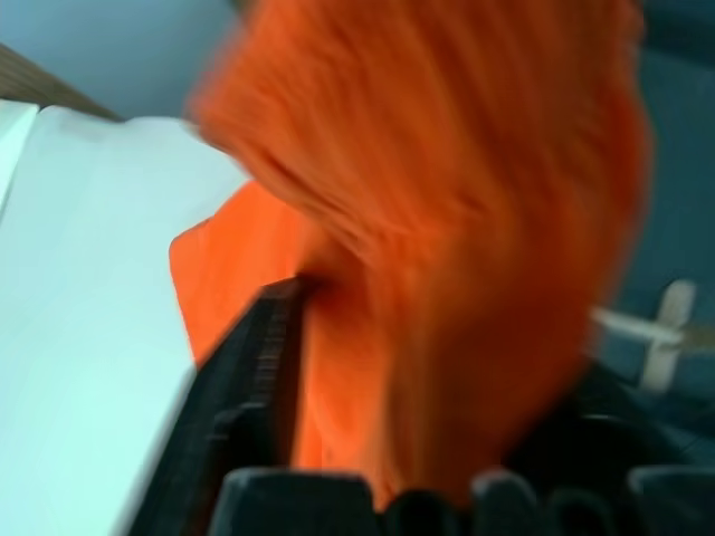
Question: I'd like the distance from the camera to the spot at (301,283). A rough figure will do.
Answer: 9cm

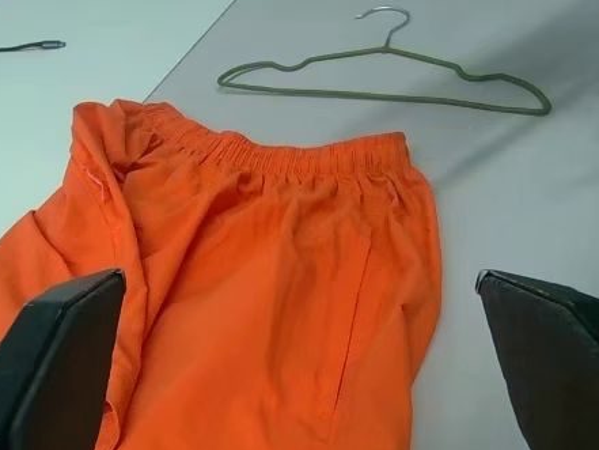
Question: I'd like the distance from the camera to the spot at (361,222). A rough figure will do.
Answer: 33cm

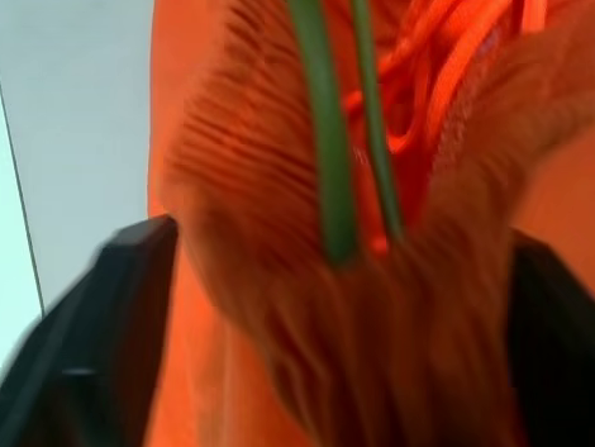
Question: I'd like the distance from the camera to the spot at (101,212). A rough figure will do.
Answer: 22cm

